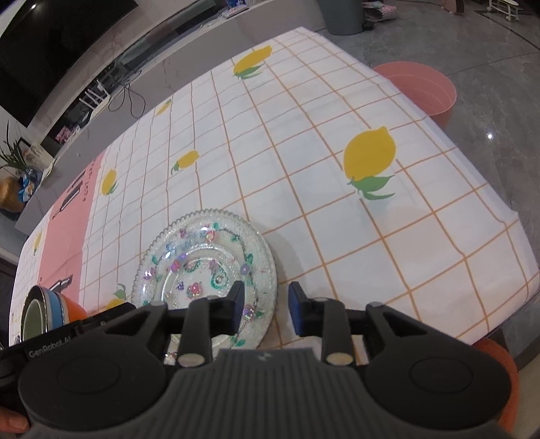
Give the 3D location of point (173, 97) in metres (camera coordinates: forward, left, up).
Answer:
(0.470, 0.201, 0.282)

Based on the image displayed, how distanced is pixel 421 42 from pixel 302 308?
1.419m

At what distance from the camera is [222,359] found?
0.182 ft

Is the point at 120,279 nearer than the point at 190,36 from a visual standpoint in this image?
Yes

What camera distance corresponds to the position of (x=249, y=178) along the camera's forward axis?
0.265 metres

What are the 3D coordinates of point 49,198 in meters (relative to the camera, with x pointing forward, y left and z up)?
(1.556, 1.849, 0.250)

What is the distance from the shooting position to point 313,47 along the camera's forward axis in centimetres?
34.6

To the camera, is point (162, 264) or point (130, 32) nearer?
point (162, 264)

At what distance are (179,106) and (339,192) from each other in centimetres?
37.2

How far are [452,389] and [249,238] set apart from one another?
0.586ft

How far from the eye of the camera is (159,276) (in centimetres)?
23.1

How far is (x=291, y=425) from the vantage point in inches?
1.42

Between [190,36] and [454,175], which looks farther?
[190,36]

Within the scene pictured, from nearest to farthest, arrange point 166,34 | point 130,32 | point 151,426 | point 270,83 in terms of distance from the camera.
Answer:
point 151,426 < point 270,83 < point 130,32 < point 166,34

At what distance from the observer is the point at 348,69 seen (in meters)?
0.288

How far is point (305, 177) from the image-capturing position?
23.6 cm

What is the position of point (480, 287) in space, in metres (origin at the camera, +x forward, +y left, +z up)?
(0.131, -0.155, -0.043)

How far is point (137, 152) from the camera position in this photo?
419 mm

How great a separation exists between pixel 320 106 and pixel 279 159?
0.289ft

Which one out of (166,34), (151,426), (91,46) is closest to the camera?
(151,426)

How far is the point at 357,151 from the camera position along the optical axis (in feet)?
0.738

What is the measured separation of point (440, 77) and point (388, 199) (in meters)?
0.528

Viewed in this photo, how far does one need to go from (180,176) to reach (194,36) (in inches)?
52.95
